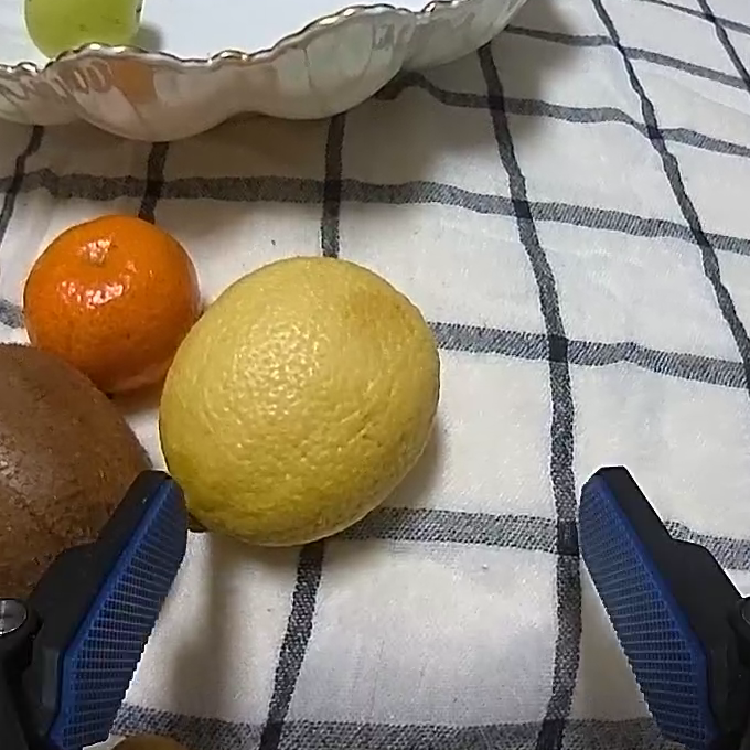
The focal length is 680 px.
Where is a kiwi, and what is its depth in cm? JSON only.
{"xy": [6, 456], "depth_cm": 11.1}
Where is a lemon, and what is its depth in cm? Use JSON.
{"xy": [300, 396], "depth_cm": 12.0}
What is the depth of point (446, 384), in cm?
17.5
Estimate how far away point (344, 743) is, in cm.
12.1
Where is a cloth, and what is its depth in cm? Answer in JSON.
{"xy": [619, 207], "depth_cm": 21.2}
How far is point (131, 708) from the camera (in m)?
0.123
